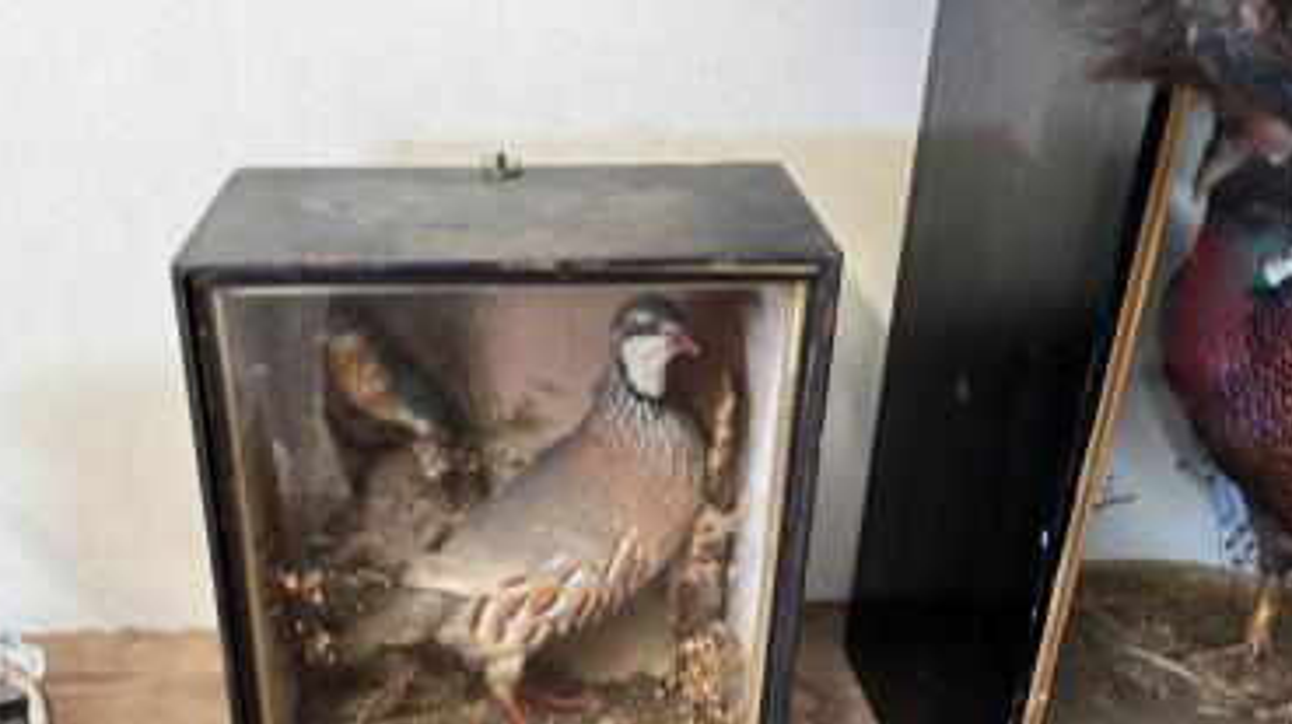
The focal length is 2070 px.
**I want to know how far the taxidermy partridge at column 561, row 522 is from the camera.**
~1173 mm

